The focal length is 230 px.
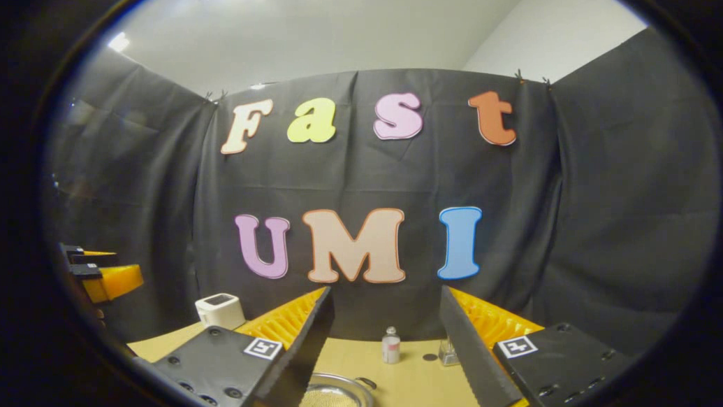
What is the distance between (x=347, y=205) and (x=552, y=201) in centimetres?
81.0

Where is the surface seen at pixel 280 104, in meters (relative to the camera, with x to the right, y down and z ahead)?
(-0.404, -0.527, 0.931)

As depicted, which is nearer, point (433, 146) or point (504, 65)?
point (433, 146)

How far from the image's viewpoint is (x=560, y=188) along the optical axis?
61.7cm

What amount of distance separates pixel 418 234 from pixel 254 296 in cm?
78.6

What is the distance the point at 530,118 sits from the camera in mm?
675

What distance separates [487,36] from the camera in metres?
1.263

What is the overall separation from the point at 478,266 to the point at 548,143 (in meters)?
0.640

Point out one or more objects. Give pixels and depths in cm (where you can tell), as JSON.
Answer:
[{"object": "small bottle", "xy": [391, 346], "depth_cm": 60.4}, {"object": "pot", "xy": [332, 405]}]

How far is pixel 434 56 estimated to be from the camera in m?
1.783

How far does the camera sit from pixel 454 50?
1.615m

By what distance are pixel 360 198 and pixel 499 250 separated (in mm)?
575

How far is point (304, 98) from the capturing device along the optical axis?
91.2cm

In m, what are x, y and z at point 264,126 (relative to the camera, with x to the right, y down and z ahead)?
(-0.466, -0.396, 0.926)

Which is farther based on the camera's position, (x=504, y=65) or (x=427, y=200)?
(x=504, y=65)

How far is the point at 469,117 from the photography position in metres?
0.762

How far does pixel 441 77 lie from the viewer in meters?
0.806
